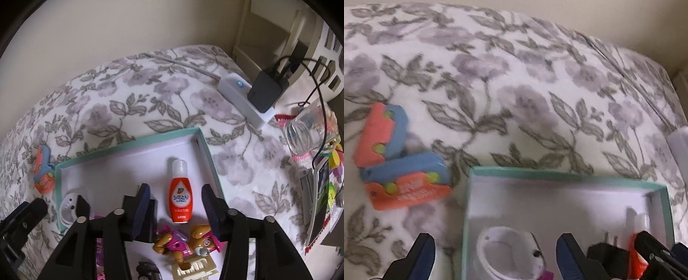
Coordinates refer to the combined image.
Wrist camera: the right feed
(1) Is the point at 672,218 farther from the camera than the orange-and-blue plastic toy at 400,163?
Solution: Yep
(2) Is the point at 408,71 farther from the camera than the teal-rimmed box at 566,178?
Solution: Yep
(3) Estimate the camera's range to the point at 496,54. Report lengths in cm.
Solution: 30.7 centimeters
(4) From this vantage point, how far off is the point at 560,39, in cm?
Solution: 36.8 centimeters
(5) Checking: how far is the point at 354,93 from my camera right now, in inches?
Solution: 8.9 inches
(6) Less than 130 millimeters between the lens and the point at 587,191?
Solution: Nope
